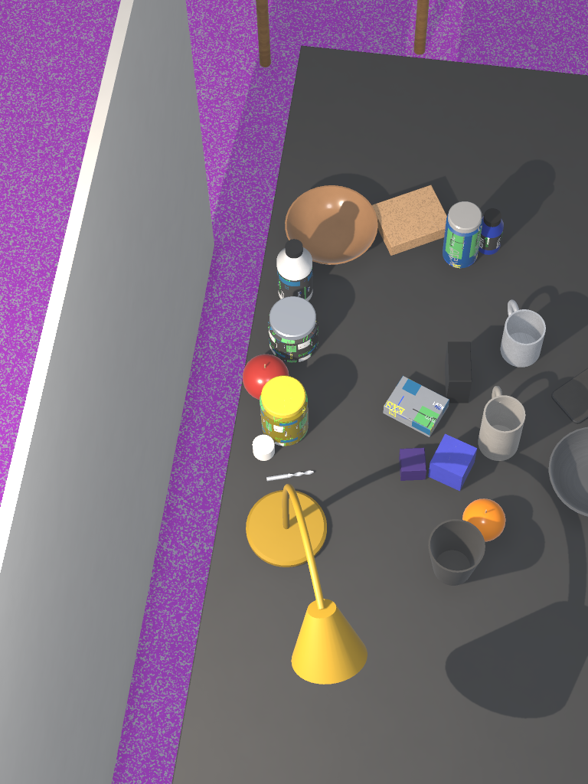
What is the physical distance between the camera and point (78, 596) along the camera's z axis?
8.989ft

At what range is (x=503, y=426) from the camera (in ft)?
9.084

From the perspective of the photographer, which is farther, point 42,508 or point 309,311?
point 309,311

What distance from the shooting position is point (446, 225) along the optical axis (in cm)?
282.1

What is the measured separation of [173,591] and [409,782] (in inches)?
42.22

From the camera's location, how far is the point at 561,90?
3.072 metres

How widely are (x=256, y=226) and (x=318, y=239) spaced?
956 millimetres

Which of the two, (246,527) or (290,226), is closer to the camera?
(246,527)

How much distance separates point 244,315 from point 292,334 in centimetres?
102.9

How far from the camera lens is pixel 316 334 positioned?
2.793m

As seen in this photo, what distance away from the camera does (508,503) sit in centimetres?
271.2

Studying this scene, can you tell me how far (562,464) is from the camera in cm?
272.3

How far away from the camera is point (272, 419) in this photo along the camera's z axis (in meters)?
2.678

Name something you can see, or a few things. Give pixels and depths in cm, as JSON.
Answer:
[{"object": "box", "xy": [416, 406], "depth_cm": 276.0}, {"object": "jar", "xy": [284, 410], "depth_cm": 266.1}]

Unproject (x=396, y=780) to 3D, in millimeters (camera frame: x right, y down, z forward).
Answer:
(156, 587, 2516)

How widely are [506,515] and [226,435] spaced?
106.4 centimetres

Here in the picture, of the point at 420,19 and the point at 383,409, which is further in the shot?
the point at 420,19

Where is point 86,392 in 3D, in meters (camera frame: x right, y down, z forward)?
(-0.325, 0.001, 2.609)
